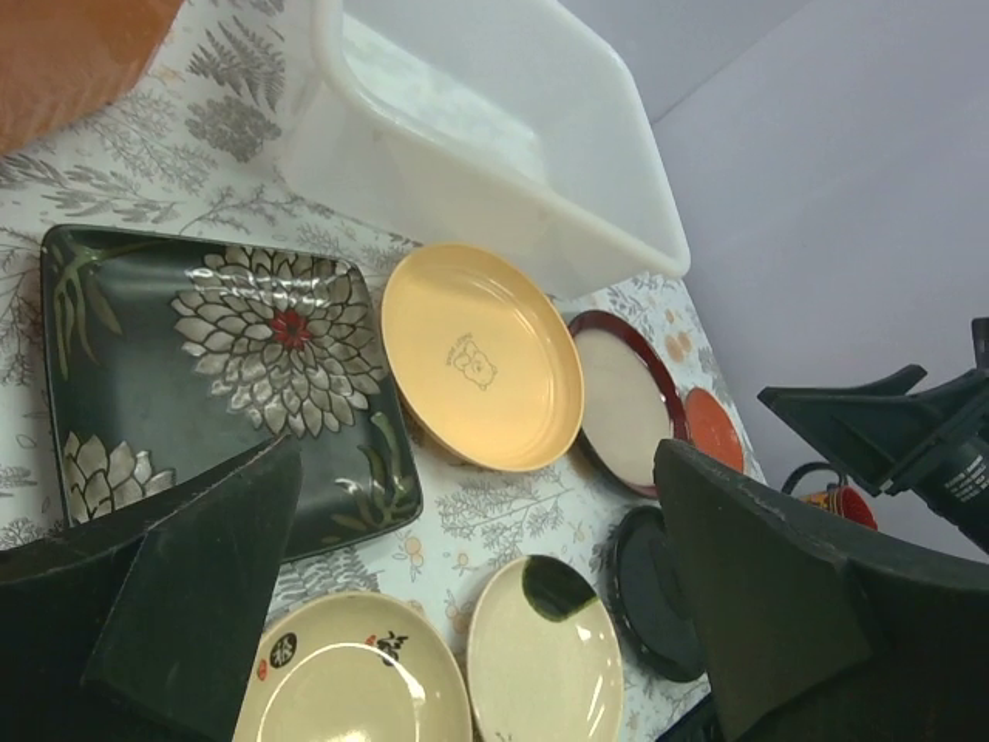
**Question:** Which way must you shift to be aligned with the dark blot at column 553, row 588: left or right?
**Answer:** My answer: right.

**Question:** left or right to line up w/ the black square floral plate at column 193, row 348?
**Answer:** Left for the black square floral plate at column 193, row 348.

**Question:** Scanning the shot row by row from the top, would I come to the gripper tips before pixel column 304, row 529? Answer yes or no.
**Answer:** Yes.

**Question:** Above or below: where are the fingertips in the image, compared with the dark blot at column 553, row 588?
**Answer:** In the image, the fingertips are above the dark blot at column 553, row 588.

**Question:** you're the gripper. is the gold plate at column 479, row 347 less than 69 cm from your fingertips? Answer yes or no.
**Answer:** Yes

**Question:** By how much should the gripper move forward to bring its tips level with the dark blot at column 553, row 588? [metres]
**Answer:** The dark blot at column 553, row 588: 0.087 m.

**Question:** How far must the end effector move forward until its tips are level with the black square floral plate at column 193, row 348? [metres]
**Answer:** It's 0.150 m.

